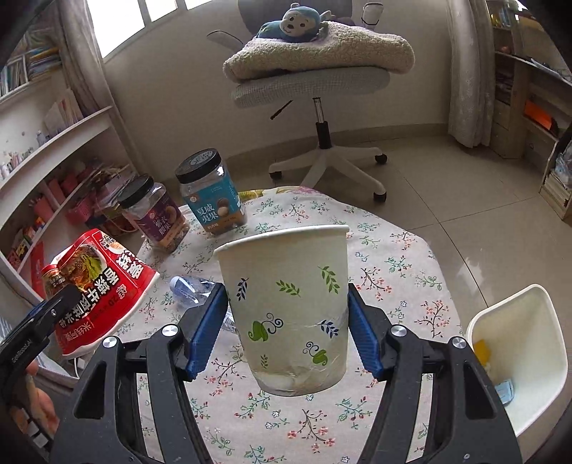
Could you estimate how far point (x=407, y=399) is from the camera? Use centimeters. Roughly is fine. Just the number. 4
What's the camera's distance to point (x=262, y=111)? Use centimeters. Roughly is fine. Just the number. 109
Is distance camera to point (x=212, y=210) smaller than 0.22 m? no
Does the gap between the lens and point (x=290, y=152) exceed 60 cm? yes
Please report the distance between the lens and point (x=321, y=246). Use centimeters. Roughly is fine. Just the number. 9
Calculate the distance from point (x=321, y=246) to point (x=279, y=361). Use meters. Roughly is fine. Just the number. 0.06
